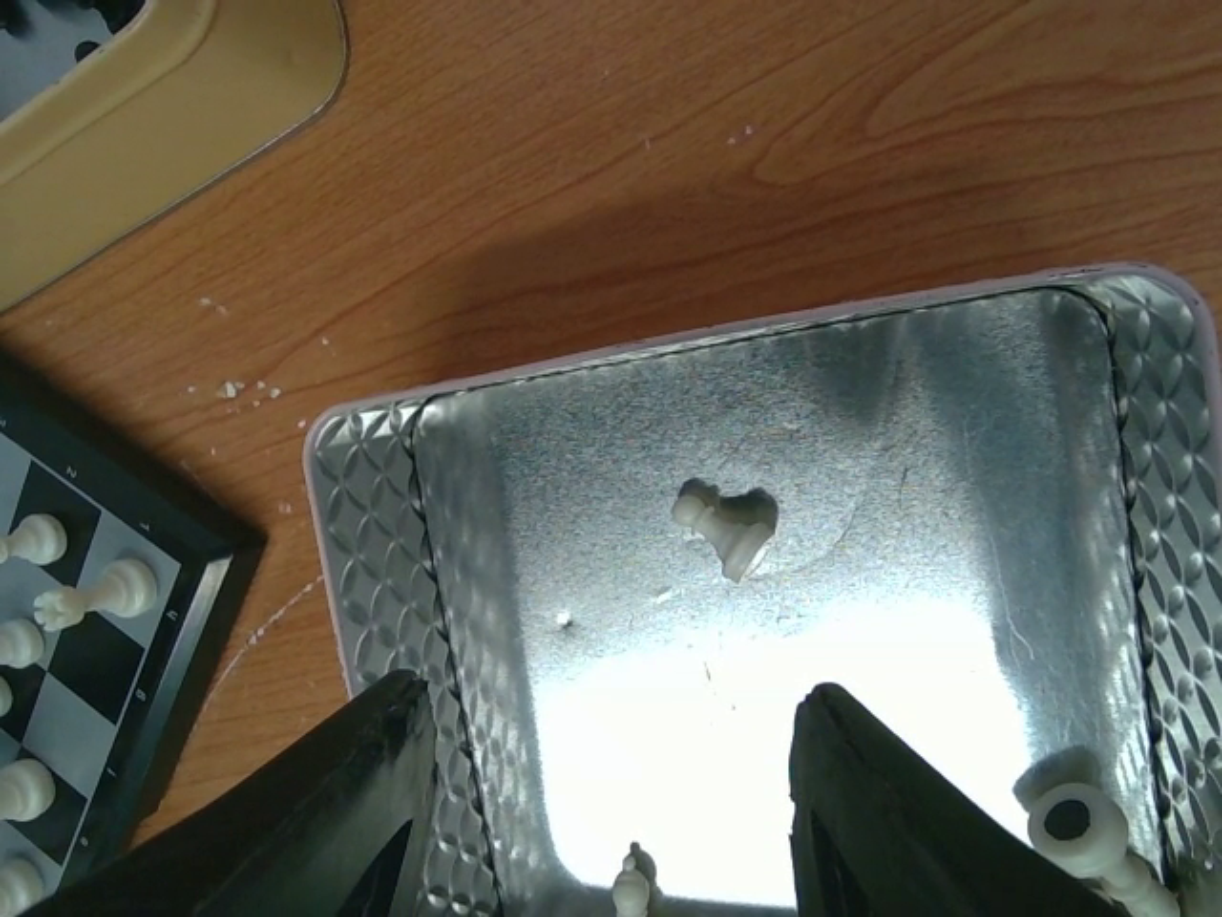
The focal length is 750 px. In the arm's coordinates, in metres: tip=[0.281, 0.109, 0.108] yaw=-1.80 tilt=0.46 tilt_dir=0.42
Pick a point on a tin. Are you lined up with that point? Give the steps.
Tin: pixel (432, 554)
Where the gripper would land: (727, 548)
Error right in the picture ≈ -0.084 m
Error up in the picture ≈ -0.009 m
Picture right, in the arm's axes = (cos(yaw), sin(yaw)) = (cos(-1.80), sin(-1.80)) = (-0.227, -0.974)
Picture up, in the arm's axes = (-sin(yaw), cos(yaw)) = (0.974, -0.227)
Move = error right × picture right + error up × picture up = -0.084 × (-0.227, -0.974) + (-0.009) × (0.974, -0.227) = (0.010, 0.084) m
New position = tip + move = (0.281, 0.109) + (0.010, 0.084) = (0.291, 0.193) m
Distance to move = √(0.010² + 0.084²) = 0.085 m
Lined up (within 0.02 m)? 0.085 ≥ 0.02, so no
